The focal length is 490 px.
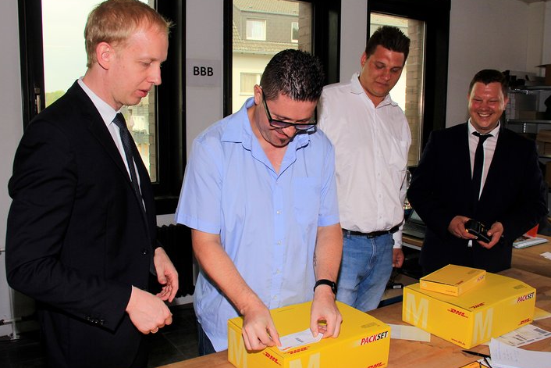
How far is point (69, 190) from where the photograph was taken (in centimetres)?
119

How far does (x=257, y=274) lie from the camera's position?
61.1 inches

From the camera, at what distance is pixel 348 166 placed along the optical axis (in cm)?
233

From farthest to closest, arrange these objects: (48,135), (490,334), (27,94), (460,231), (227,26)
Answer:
1. (227,26)
2. (27,94)
3. (460,231)
4. (490,334)
5. (48,135)

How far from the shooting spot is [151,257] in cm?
146

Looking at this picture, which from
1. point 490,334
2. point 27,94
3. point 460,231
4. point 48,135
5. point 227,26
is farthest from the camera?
point 227,26

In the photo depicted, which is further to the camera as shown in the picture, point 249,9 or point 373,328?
point 249,9

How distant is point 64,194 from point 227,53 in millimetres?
2854

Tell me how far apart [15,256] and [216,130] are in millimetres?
684

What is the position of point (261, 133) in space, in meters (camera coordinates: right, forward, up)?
(-0.05, 1.57, 0.16)

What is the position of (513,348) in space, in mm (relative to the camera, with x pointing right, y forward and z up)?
(754, 1534, -523)

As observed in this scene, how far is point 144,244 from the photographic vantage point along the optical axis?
1.43m

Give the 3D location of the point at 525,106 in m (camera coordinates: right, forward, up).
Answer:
(3.06, 5.94, 0.95)

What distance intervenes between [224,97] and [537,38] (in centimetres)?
449

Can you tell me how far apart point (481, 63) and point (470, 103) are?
3542 mm

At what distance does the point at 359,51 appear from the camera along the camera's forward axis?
4554 millimetres

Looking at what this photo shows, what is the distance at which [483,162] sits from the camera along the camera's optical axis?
2.43 meters

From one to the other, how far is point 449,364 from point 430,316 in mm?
225

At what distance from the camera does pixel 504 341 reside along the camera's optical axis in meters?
1.59

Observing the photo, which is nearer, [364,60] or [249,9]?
[364,60]

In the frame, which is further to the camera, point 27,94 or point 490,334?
point 27,94

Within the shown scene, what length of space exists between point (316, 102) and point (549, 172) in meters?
5.02

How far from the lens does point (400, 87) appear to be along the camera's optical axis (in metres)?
5.34
